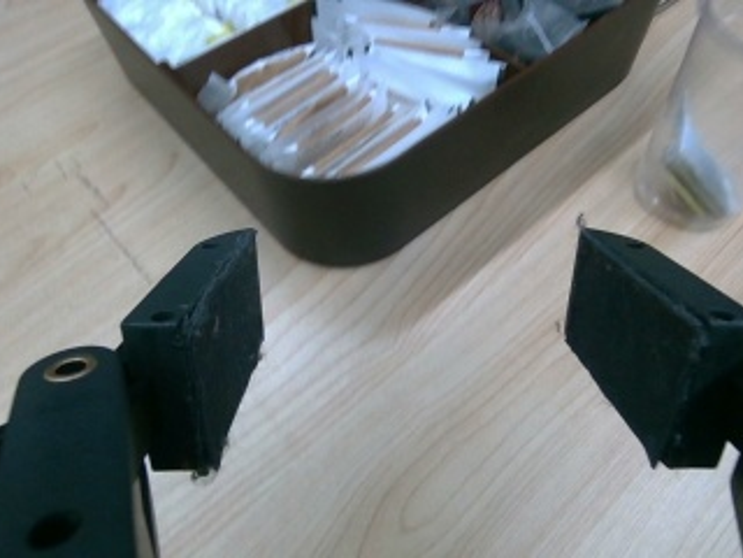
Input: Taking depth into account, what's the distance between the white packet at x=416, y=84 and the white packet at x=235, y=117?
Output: 8.2cm
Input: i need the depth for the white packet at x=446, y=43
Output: 23.8cm
